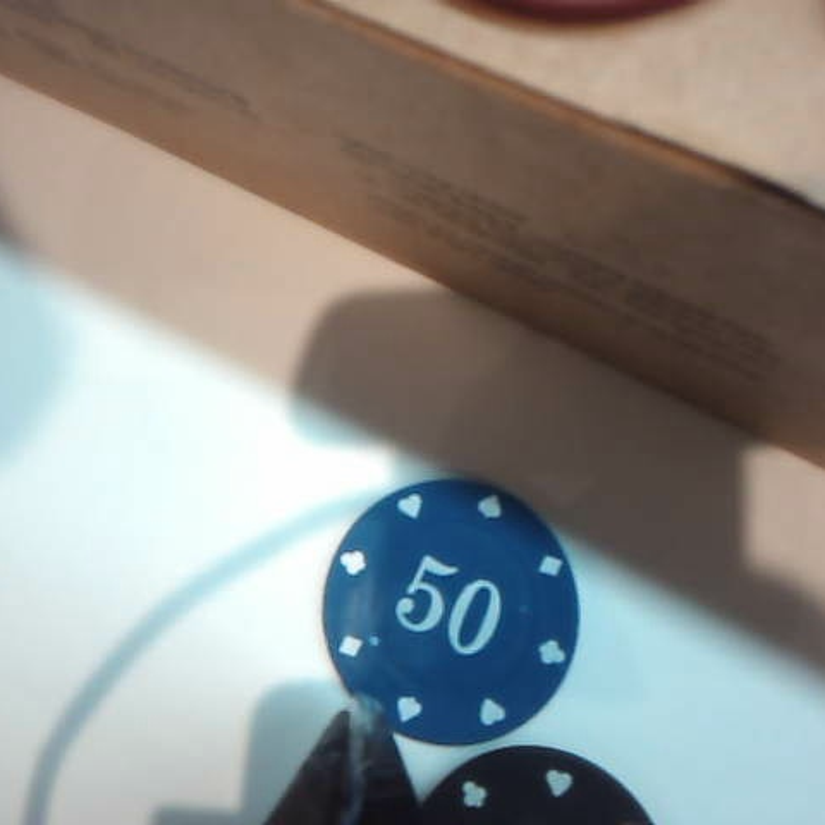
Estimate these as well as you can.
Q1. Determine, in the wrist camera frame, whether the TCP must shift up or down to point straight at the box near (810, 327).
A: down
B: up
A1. B: up

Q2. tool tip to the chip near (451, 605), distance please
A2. 2.7 centimeters

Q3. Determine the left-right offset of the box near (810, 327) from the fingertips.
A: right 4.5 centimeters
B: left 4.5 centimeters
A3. A: right 4.5 centimeters

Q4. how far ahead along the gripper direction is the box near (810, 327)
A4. 0.6 centimeters

